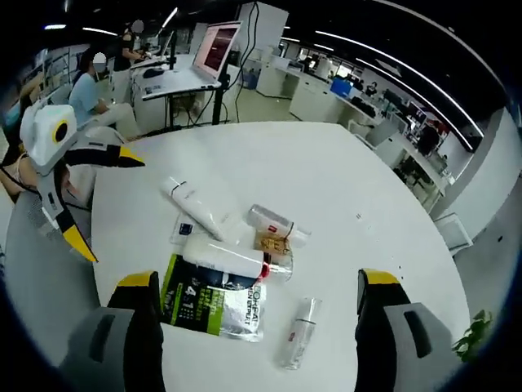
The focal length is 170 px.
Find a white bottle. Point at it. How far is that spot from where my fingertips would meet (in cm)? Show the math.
Where the fingertips would meet: at (272, 266), depth ≈ 12.8 cm
White bottle: at (262, 218), depth ≈ 30.6 cm
Forward = object depth − fingertip depth = 30.6 − 12.8 = 17.8 cm
Right of the fingertips ≈ -0.4 cm
Down from the fingertips ≈ -1.6 cm
Straight-line distance = √(forward² + right² + down²) = √(17.8² + (-0.4)² + (-1.6)²) = 17.9 cm
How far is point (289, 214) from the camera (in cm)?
36.1
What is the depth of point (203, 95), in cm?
162.4
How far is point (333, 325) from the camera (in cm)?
21.6
